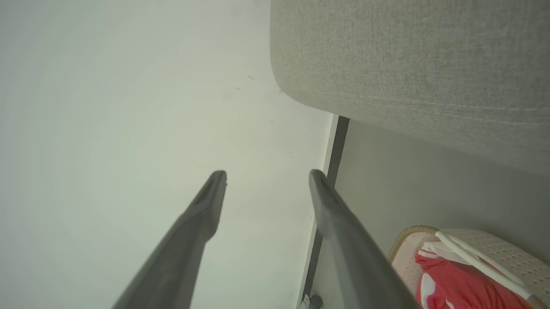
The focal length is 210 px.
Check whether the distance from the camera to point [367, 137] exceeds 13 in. Yes.
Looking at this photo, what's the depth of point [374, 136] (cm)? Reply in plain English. Point [374, 136] has a depth from the camera of 60.8 cm.
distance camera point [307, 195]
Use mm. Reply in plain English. Looking through the camera, point [307, 195] is about 798 mm away.
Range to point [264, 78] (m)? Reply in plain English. Measured from the camera, point [264, 78] is 0.591 m away.
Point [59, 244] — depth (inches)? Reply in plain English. The distance between the lens and point [59, 244] is 24.9 in.
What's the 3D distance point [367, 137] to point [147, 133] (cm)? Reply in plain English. Point [367, 137] and point [147, 133] sit about 64.1 cm from each other.
